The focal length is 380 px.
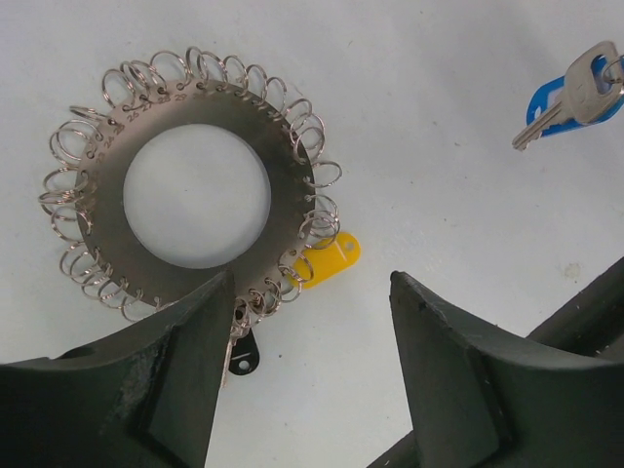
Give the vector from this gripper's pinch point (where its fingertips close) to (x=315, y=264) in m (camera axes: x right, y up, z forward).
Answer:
(0.002, 0.001, 0.087)

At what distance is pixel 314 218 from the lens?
228 mm

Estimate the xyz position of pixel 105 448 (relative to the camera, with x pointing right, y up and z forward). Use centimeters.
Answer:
(-3.6, -3.6, 6.5)

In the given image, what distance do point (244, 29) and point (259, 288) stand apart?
0.517 ft

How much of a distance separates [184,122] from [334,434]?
0.217m

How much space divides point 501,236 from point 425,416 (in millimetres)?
184

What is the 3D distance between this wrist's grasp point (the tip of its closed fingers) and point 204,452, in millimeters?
67

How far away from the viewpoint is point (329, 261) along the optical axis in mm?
237

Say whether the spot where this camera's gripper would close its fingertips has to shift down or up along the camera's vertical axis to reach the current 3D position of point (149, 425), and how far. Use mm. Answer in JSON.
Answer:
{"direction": "down", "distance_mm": 20}

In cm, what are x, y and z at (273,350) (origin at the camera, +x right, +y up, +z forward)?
(-2.6, -7.1, 23.8)

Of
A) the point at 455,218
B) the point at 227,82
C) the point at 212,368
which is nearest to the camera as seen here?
the point at 212,368

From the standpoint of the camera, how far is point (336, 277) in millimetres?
242

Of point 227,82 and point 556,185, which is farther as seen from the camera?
point 556,185

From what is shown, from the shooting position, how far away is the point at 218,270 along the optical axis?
228mm

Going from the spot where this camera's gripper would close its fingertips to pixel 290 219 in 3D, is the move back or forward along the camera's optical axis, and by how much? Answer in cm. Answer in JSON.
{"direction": "forward", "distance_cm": 8.3}

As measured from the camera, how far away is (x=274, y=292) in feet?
0.765

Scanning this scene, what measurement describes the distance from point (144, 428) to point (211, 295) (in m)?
0.048

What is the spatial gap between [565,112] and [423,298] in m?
0.098

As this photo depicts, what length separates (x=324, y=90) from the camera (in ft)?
0.779

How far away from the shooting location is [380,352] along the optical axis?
247 mm

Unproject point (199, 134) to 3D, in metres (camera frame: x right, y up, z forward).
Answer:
(-0.070, 0.062, 0.229)

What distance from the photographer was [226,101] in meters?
0.227

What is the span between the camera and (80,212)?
0.218 metres

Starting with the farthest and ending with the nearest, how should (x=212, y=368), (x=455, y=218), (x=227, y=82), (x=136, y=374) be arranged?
(x=455, y=218) > (x=227, y=82) > (x=212, y=368) > (x=136, y=374)

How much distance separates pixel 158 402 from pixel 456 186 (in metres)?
0.222

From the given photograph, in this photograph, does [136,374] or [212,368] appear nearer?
[136,374]

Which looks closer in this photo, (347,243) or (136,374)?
(136,374)
